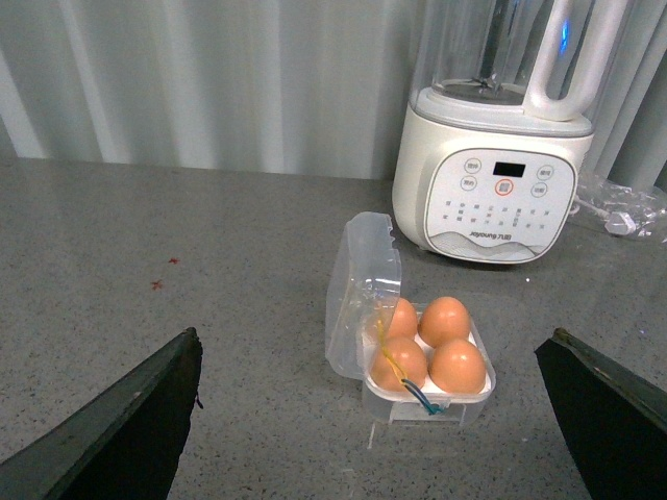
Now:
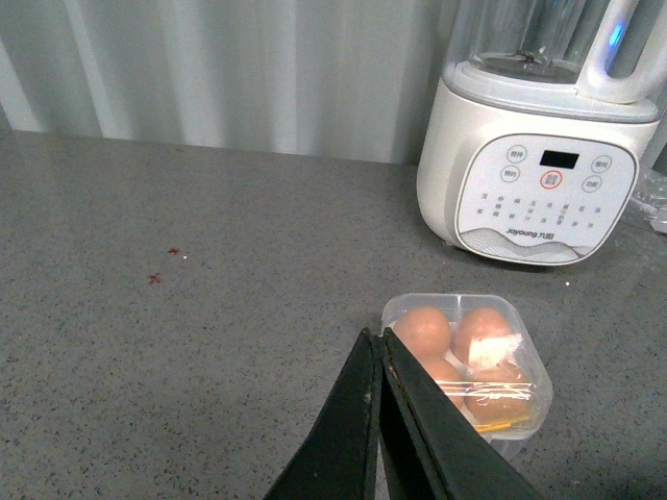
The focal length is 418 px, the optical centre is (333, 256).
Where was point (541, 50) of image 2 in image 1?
[493, 76]
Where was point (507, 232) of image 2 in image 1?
[470, 235]
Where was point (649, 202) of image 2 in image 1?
[603, 207]
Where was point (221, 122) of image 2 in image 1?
[213, 145]
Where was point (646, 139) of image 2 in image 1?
[583, 150]
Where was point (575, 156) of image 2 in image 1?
[522, 166]
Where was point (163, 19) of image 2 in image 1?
[159, 54]
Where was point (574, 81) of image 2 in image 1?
[521, 103]
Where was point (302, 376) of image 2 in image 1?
[290, 362]
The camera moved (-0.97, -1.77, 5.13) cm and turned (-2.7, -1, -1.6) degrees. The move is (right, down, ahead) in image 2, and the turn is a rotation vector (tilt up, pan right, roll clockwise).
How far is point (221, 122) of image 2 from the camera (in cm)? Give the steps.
In image 1: (213, 145)
Lens distortion: small
Corrected for the turn = (213, 145) rotated by (2.7, 1, 1.6) degrees = (223, 121)
Disparity in x = 223 - 221 = 2 px, too small to triangulate
Depth ≈ 65.8 cm
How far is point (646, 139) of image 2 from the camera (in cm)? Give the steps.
In image 1: (583, 150)
Lens distortion: small
Corrected for the turn = (583, 150) rotated by (2.7, 1, 1.6) degrees = (600, 135)
Disparity in x = 600 - 646 = -46 px
Pixels from centre = 600 - 333 = 267 px
Depth = (focal length × move right - pixels from centre × move ahead) / disparity = (418 × (-0.97) - 267 × 5.13) / (-46) = (-405.46 - 1369.71) / (-46) = -1775.17 / (-46) = 38.6 cm
